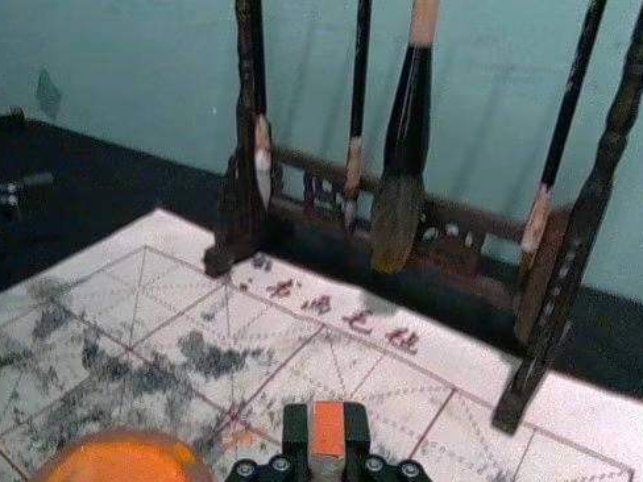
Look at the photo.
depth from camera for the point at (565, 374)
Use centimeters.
about 34.0 cm
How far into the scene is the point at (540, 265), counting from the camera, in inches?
about 11.6 in
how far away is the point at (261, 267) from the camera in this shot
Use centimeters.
about 44.3 cm
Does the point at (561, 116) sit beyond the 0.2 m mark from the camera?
yes
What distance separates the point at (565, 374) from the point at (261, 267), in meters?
about 0.242 m
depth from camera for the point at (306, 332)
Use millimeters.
about 371 mm
